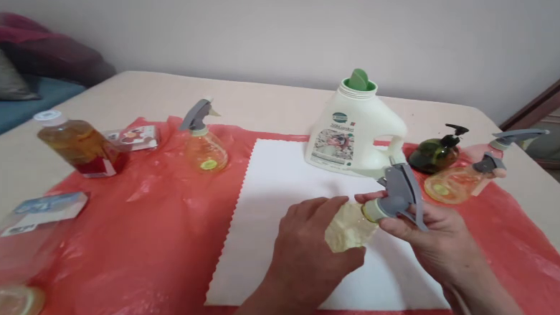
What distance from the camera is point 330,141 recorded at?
0.417 m

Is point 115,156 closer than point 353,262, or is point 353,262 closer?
point 353,262

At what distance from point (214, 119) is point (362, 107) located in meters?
0.434

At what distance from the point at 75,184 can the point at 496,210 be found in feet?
2.650

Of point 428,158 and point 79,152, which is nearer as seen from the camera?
point 79,152

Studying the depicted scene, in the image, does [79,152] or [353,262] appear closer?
[353,262]

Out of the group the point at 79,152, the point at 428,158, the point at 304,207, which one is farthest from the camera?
the point at 428,158

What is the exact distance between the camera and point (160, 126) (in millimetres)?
563

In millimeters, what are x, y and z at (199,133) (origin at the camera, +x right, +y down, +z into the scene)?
(-133, -56, 391)

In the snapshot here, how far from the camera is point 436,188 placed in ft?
1.539

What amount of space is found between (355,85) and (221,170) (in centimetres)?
34.3

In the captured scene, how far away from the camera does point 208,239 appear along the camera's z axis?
396 mm

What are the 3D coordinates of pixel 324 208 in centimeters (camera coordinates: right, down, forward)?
(5.0, 7.3, 26.1)

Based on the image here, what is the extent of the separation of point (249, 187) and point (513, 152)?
29.19 inches

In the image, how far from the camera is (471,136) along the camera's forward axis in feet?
2.073

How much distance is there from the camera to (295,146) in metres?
0.547

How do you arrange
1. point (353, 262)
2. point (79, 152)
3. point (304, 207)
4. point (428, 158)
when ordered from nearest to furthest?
1. point (353, 262)
2. point (304, 207)
3. point (79, 152)
4. point (428, 158)

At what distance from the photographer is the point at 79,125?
382mm

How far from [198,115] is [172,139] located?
20.5cm

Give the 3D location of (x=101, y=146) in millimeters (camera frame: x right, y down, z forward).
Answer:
(-301, -30, 419)

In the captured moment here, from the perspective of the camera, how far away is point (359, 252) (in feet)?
0.827

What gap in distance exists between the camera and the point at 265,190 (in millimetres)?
464

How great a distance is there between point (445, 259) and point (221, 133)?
501 mm
